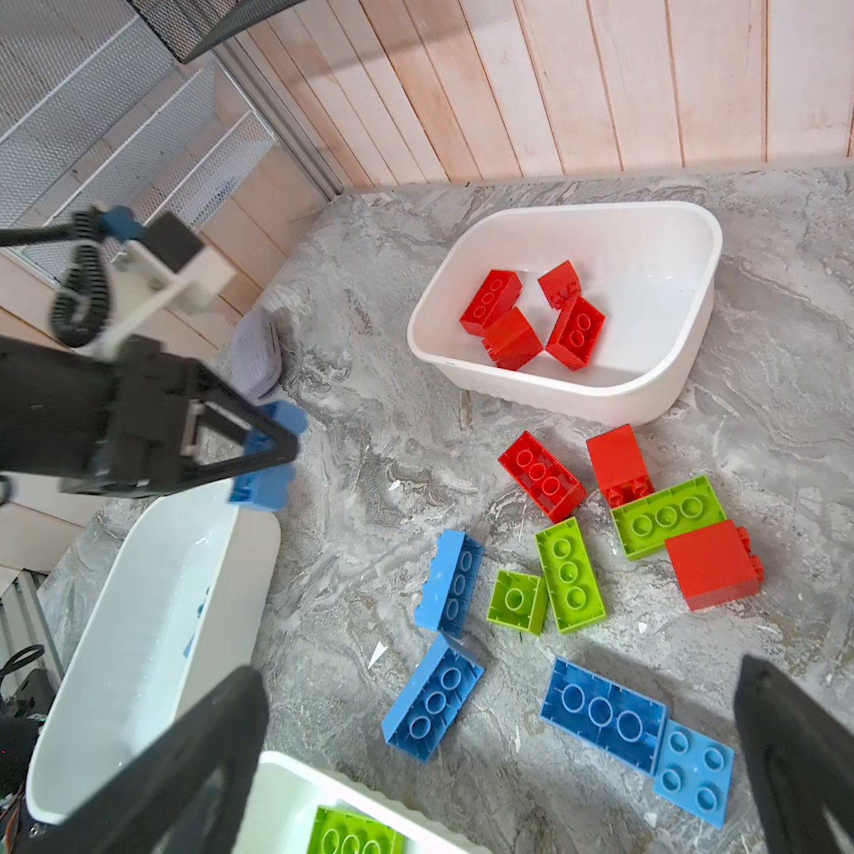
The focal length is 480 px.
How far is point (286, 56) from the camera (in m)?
0.685
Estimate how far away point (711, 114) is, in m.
0.447
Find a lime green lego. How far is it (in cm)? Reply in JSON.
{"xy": [675, 511], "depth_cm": 29.9}
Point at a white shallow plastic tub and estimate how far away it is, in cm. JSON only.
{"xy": [642, 250], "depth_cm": 39.6}
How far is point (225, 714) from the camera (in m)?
0.080
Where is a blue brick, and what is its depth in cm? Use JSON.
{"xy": [590, 707], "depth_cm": 26.1}
